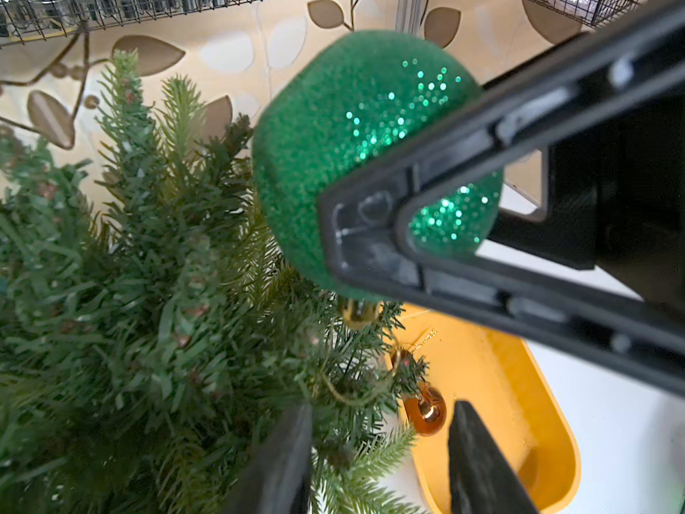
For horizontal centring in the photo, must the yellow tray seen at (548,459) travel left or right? Left.
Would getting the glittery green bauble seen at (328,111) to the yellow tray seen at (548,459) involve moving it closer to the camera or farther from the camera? Farther.
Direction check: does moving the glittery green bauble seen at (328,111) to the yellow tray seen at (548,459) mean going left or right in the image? Right.
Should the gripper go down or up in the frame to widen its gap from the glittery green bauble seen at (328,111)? Down.
